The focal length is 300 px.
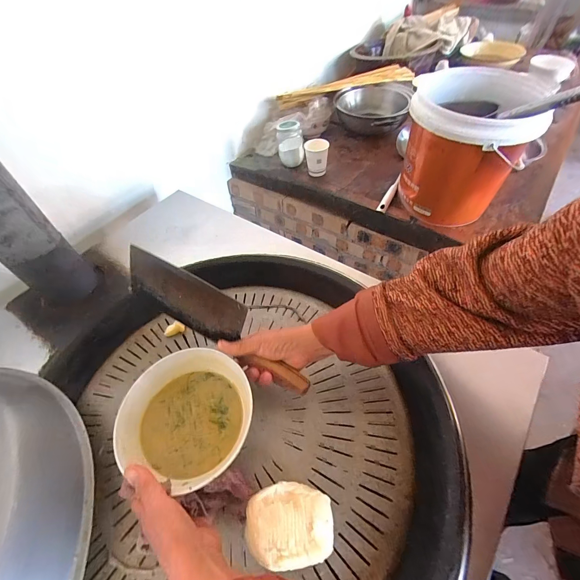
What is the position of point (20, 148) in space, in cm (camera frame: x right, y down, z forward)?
(-52.6, -27.7, 59.5)

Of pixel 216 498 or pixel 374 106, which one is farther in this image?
pixel 374 106

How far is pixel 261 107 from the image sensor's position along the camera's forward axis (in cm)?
104.3

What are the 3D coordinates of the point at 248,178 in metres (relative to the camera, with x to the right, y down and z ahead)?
(-0.142, -0.376, 1.031)

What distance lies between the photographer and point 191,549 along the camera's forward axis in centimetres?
28.2

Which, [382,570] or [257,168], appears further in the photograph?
[257,168]

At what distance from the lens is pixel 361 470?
0.41m

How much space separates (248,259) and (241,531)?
1.451 ft

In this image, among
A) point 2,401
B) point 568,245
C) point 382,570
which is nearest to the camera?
point 568,245

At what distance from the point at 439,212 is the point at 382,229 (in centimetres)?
14.8

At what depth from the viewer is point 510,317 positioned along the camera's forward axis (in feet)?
1.00

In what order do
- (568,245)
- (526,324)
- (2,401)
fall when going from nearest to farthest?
(568,245) → (526,324) → (2,401)

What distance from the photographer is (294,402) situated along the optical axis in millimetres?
469

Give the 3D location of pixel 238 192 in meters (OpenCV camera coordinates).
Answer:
(-0.184, -0.346, 1.085)

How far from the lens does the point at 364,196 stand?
852 millimetres

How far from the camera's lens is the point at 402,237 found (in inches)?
32.00

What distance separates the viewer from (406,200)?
0.79 m

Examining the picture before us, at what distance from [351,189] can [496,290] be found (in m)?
0.64

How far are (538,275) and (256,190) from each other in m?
0.90

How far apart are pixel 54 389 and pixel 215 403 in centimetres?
26.5

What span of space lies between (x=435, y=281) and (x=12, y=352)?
686 mm

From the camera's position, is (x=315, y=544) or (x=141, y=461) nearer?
(x=315, y=544)

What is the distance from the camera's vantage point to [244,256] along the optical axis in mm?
640
